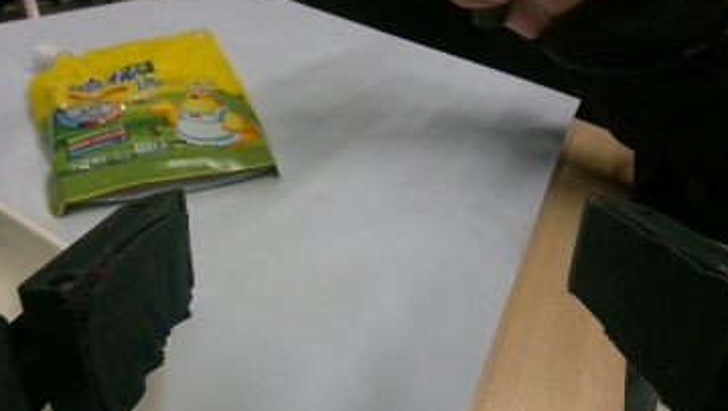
<question>From the camera's point of view, is the spot at pixel <639, 248> more than 2 inches away? Return a boolean.</question>
<answer>true</answer>
<question>The spot at pixel <580, 195> is how far from the camera in inches?</question>
<answer>15.2 inches</answer>
<question>What depth does the camera see the spot at pixel <597, 94> at in inches?</question>
<answer>12.9 inches</answer>
<question>How far does the camera sit from the spot at pixel <649, 27> in inches?</question>
<answer>11.1 inches</answer>
<question>Work out how far the spot at pixel <386, 61> is from the camera's viewpoint. (Unit: inches)</question>
<answer>19.5 inches</answer>
<question>Find out if the spot at pixel <418, 69> is farther than 8 inches from the camera
Return a boolean.</question>
<answer>true</answer>
